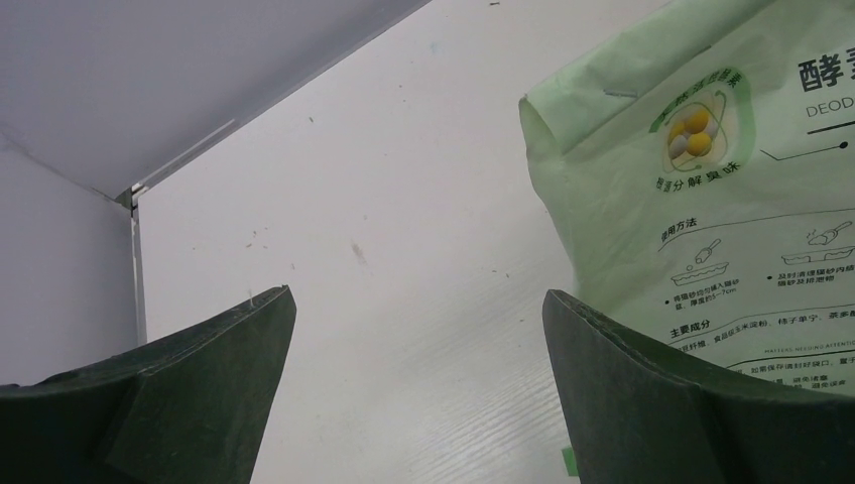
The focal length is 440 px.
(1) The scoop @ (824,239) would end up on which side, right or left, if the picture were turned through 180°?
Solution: Left
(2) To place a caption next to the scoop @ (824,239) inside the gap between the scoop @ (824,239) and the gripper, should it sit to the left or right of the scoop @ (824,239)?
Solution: Left
